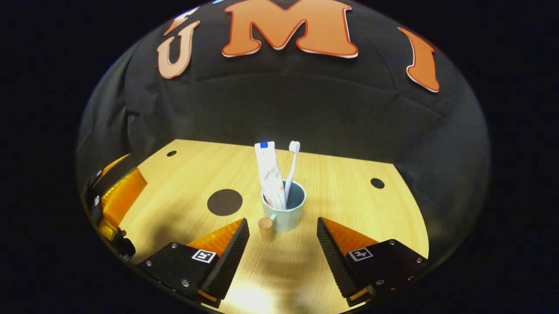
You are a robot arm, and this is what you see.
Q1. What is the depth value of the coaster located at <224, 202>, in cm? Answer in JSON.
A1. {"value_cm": 34.3}

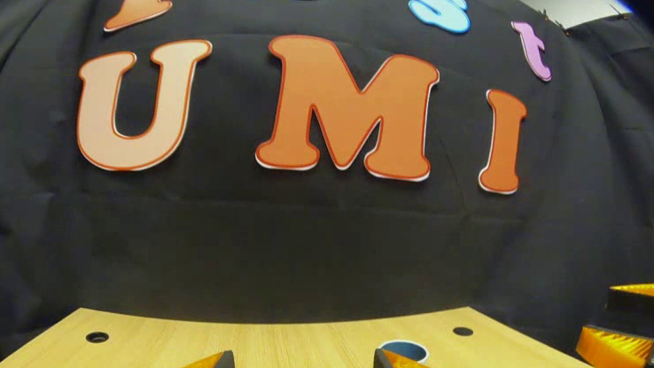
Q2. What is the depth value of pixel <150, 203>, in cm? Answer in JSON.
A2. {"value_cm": 42.5}

